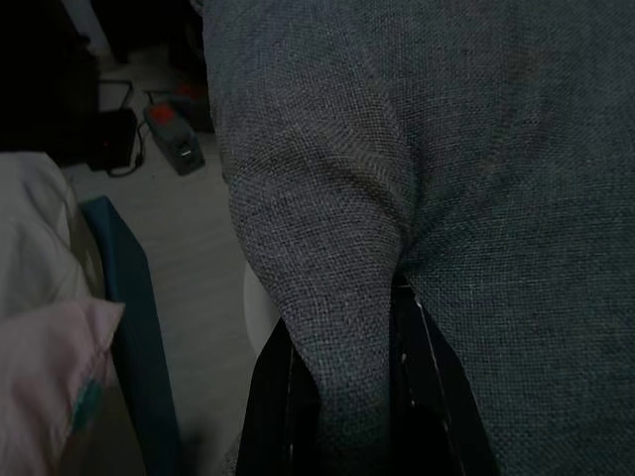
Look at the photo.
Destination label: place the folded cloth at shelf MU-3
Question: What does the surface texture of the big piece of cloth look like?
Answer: It has a visible woven texture with fine crossing threads.

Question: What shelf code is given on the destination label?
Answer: The shelf code on the label is MU-3.

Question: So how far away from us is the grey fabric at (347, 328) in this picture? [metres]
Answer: 0.07 metres

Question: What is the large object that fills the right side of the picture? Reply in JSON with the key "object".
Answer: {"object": "grey fabric"}

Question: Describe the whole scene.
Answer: The photo is dimly lit, and a large piece of grey cloth hangs close to the camera, with dark gripper fingers at the bottom. On the left there is some pale white and pink material beside a dark blue-green edge. Further back, a small dark device with a red part and some black cables lie on a light surface.

